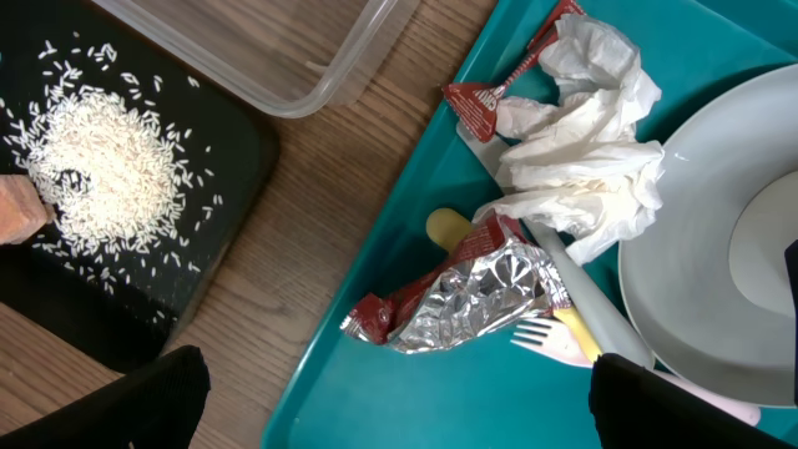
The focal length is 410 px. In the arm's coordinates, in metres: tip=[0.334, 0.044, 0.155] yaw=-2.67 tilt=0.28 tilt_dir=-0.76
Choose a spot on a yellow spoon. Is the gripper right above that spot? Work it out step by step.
Yellow spoon: pixel (445, 227)
Where the gripper would land: (424, 233)
Offset right in the picture ≈ 0.013 m
Offset up in the picture ≈ 0.005 m
Picture right, in the arm's axes = (cos(yaw), sin(yaw)) = (cos(-2.67), sin(-2.67)) = (-0.891, -0.454)
Picture up, in the arm's axes = (-sin(yaw), cos(yaw)) = (0.454, -0.891)
Move = offset right * picture right + offset up * picture up = 0.013 * (-0.891, -0.454) + 0.005 * (0.454, -0.891) = (-0.009, -0.010) m
Goal = tip + move = (0.334, 0.044) + (-0.009, -0.010) = (0.325, 0.034) m
Distance to move = sqrt((-0.009)^2 + (-0.010)^2) = 0.013 m
Lined up (within 0.02 m)? 0.013 < 0.02, so yes
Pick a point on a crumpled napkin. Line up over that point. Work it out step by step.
Crumpled napkin: pixel (586, 137)
Where the gripper would land: (424, 233)
Offset right in the picture ≈ 0.076 m
Offset up in the picture ≈ 0.058 m
Picture right, in the arm's axes = (cos(yaw), sin(yaw)) = (cos(-2.67), sin(-2.67)) = (-0.891, -0.454)
Picture up, in the arm's axes = (-sin(yaw), cos(yaw)) = (0.454, -0.891)
Move = offset right * picture right + offset up * picture up = 0.076 * (-0.891, -0.454) + 0.058 * (0.454, -0.891) = (-0.041, -0.086) m
Goal = tip + move = (0.334, 0.044) + (-0.041, -0.086) = (0.293, -0.042) m
Distance to move = sqrt((-0.041)^2 + (-0.086)^2) = 0.095 m
Already lined up (within 0.02 m)? 0.095 >= 0.02, so no
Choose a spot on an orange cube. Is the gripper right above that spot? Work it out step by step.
Orange cube: pixel (19, 205)
Where the gripper would land: (424, 233)
Offset right in the picture ≈ -0.258 m
Offset up in the picture ≈ 0.012 m
Picture right, in the arm's axes = (cos(yaw), sin(yaw)) = (cos(-2.67), sin(-2.67)) = (-0.891, -0.454)
Picture up, in the arm's axes = (-sin(yaw), cos(yaw)) = (0.454, -0.891)
Move = offset right * picture right + offset up * picture up = -0.258 * (-0.891, -0.454) + 0.012 * (0.454, -0.891) = (0.235, 0.106) m
Goal = tip + move = (0.334, 0.044) + (0.235, 0.106) = (0.569, 0.150) m
Distance to move = sqrt(0.235^2 + 0.106^2) = 0.258 m
Lined up (within 0.02 m)? 0.258 >= 0.02, so no
